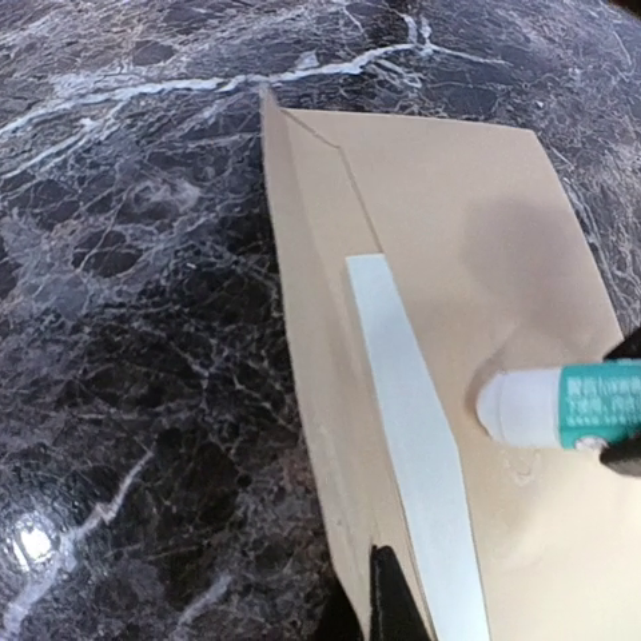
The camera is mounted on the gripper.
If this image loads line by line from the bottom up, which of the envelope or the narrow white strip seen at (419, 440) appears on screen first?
The narrow white strip.
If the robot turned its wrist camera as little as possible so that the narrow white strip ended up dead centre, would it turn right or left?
Right.
